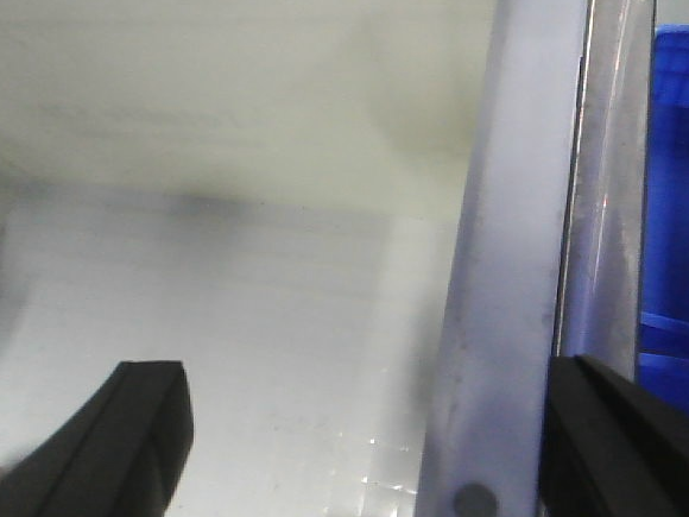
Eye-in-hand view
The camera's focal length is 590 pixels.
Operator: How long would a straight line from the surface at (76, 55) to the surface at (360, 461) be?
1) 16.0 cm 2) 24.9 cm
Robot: 2
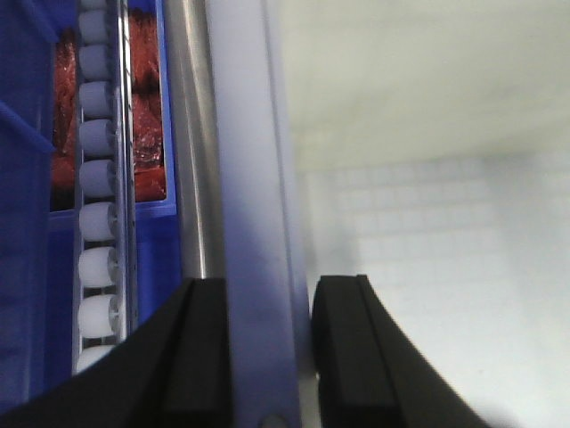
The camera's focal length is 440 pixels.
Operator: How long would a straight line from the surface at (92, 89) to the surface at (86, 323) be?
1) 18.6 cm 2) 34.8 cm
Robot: 1
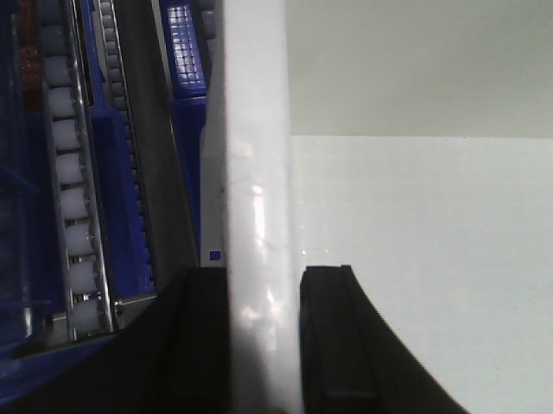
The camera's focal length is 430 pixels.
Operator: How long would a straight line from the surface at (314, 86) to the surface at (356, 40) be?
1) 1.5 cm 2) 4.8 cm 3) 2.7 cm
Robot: 2
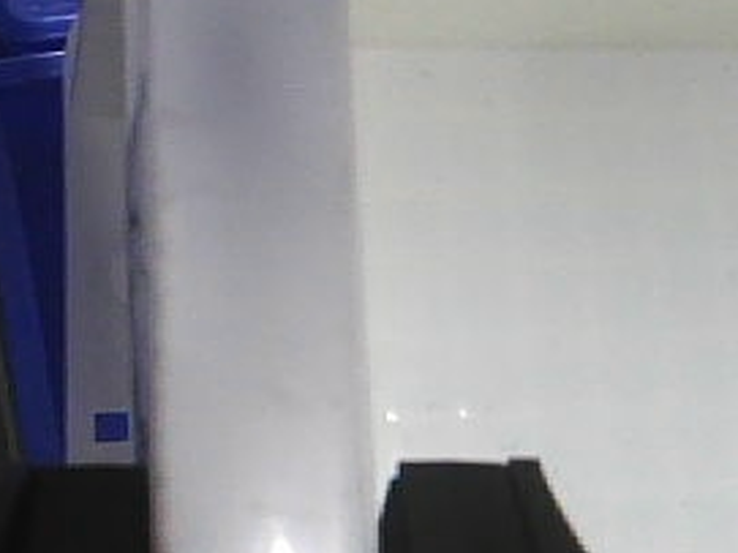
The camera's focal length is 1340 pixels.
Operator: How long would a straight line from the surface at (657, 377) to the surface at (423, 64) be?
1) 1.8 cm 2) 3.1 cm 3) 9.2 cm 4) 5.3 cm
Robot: 3
